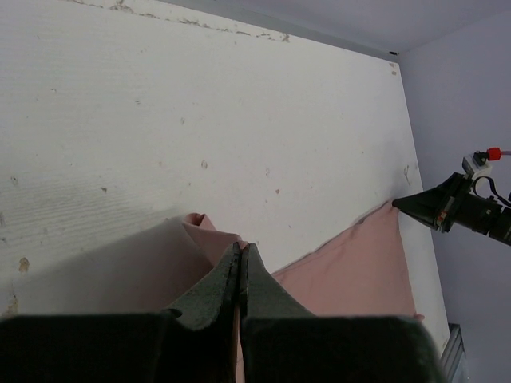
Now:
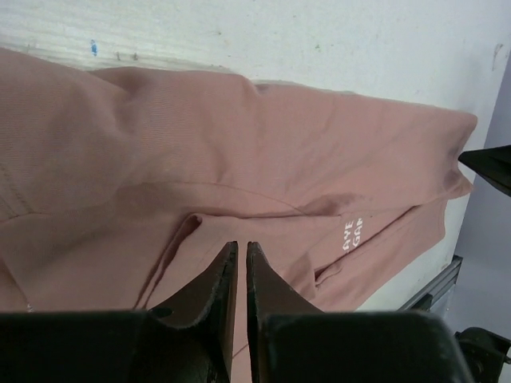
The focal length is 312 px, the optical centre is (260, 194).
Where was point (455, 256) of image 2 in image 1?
[451, 325]
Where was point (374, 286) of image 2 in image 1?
out of view
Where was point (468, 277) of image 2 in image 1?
[471, 341]
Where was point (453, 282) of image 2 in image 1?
[462, 350]
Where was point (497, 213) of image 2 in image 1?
[467, 281]
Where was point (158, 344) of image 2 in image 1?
on the gripper
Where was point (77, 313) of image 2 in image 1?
on the gripper
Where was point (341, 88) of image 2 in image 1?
hidden
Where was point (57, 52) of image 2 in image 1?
out of view
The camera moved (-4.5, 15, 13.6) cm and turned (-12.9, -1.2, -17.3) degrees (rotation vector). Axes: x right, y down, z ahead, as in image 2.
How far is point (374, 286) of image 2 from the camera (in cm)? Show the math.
Same point in image 1: out of view, so can't triangulate
Depth by eye ≈ 41.3 cm
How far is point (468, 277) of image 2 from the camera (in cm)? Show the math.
Same point in image 1: (471, 341)
Lens distortion: small
Corrected for the turn = (471, 341) rotated by (12.9, 1.2, 17.3) degrees = (421, 315)
Parallax in x = 421 − 468 = -47 px
Pixels from centre = 421 − 260 = 161 px
Depth = (focal length × move right − pixels from centre × move ahead) / parallax = (312 × (-4.5) − 161 × 13.6) / (-47) = (-1404 − 2189.6) / (-47) = -3593.6 / (-47) = 76.5 cm
